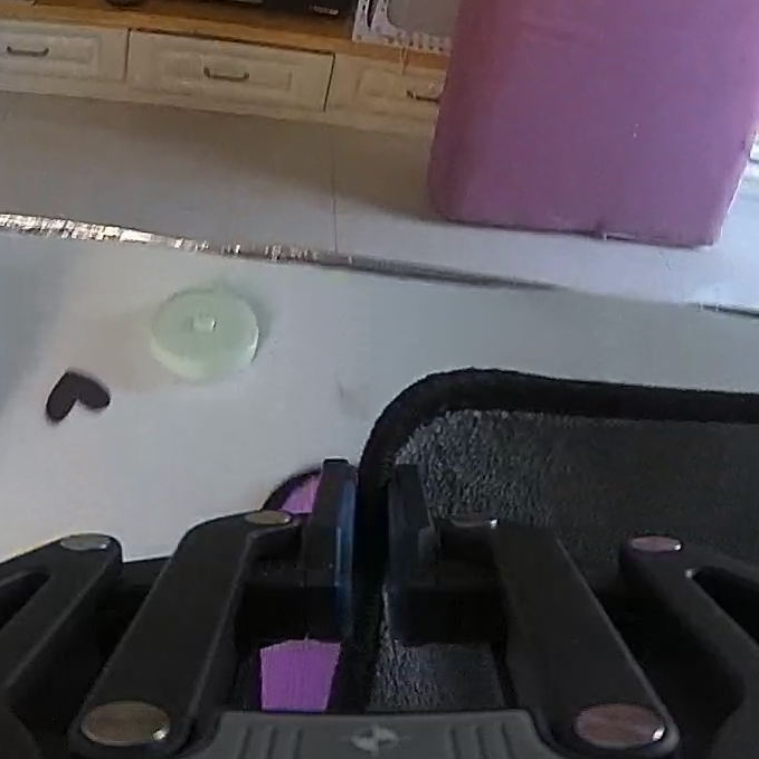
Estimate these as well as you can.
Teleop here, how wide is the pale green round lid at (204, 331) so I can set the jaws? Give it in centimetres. 5.0 centimeters
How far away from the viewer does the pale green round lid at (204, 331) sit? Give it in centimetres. 36.9 centimeters
